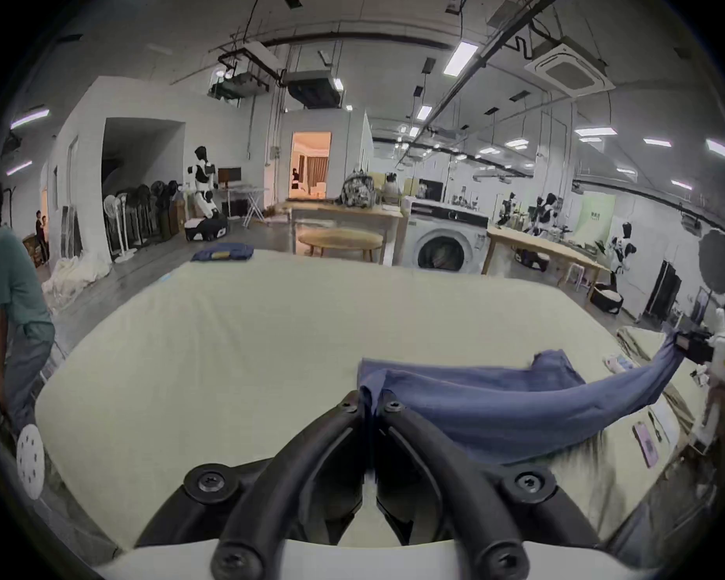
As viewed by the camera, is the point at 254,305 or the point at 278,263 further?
the point at 278,263

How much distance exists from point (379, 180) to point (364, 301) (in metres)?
7.234

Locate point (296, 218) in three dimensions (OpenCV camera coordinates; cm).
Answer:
(-52.6, -56.8, 165.8)

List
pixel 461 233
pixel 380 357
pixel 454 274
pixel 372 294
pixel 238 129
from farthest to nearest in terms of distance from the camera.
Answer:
pixel 238 129 → pixel 461 233 → pixel 454 274 → pixel 372 294 → pixel 380 357

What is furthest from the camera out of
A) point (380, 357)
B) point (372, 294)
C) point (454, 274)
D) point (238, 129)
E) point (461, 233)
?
point (238, 129)

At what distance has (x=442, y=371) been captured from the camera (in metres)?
0.446

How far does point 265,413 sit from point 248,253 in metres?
0.761

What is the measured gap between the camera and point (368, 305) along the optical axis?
26.70 inches

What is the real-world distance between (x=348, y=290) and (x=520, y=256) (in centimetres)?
443.0

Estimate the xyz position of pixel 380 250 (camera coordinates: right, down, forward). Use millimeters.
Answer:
(146, -317, 1753)

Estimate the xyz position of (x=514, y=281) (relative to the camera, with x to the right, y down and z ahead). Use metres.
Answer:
(0.817, -0.046, 1.022)

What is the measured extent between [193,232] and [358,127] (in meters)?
4.907

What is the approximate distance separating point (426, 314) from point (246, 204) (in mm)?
5538

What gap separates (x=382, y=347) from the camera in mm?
511

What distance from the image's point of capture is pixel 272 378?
15.11 inches

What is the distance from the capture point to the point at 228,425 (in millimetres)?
279

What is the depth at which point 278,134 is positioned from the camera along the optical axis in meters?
4.952

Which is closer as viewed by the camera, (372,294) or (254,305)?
(254,305)

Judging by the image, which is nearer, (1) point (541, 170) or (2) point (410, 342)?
(2) point (410, 342)

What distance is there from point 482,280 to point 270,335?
0.955 m

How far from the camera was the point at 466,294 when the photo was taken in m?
0.830

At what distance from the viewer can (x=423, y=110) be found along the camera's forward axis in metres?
5.059

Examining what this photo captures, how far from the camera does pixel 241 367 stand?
1.281 feet
